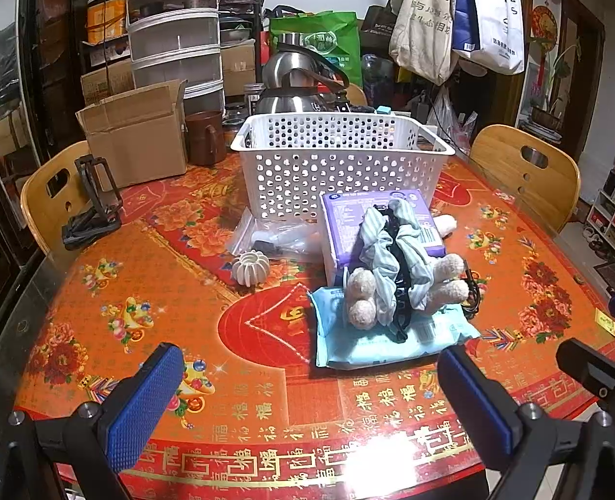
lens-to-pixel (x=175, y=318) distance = 300 mm.
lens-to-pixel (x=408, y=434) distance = 205 mm.
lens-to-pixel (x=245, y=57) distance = 933 mm.
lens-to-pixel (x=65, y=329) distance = 272 mm.
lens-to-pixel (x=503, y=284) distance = 334 mm.
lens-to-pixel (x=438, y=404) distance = 224 mm.
